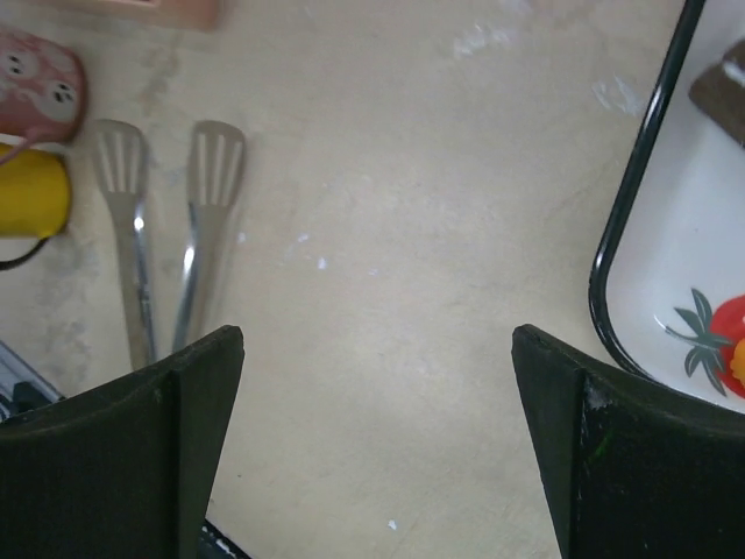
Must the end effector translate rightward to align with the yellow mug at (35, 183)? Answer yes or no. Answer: No.
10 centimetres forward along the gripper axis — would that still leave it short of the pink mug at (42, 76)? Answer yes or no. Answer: Yes.
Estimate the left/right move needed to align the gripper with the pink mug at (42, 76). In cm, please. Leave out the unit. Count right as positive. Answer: -27.4
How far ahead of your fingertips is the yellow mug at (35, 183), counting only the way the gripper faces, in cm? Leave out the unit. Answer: 23.5
